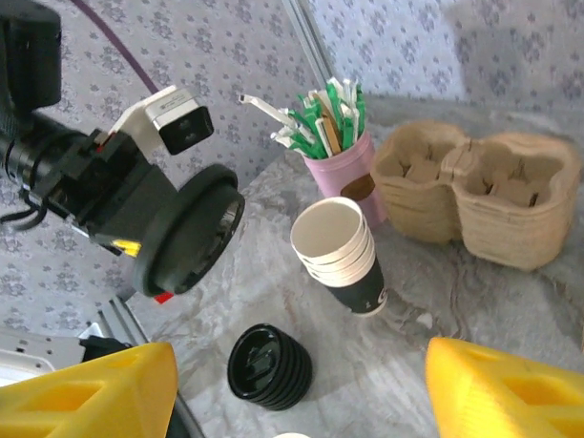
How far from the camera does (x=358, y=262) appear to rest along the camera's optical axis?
1.352 ft

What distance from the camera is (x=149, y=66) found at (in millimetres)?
713

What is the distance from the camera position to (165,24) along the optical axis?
27.85 inches

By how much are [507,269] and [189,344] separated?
485 mm

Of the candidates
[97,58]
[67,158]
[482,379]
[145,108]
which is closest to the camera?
[482,379]

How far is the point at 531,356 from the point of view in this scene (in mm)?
384

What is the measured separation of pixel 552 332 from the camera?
1.279ft

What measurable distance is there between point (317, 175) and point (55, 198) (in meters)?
0.377

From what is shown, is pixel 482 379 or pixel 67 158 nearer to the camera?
pixel 482 379

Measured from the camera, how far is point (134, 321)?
28.45 inches

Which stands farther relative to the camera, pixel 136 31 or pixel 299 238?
pixel 136 31

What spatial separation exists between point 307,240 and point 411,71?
0.521 m

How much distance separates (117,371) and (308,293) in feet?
1.670

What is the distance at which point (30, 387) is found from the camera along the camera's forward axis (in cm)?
6.9

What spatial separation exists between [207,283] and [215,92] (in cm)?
41.2

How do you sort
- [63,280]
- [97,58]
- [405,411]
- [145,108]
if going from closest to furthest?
[145,108] → [405,411] → [97,58] → [63,280]

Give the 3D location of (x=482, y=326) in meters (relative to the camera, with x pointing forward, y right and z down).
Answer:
(0.426, 0.220, 0.125)

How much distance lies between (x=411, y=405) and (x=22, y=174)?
422 mm

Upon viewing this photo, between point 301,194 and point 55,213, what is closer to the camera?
point 55,213

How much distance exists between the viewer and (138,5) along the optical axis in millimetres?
672

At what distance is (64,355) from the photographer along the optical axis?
44.7 cm

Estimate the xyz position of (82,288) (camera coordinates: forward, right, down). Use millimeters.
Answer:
(758, -425, 142)

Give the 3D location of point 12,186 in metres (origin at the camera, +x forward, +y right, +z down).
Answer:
(0.633, -0.474, -0.055)
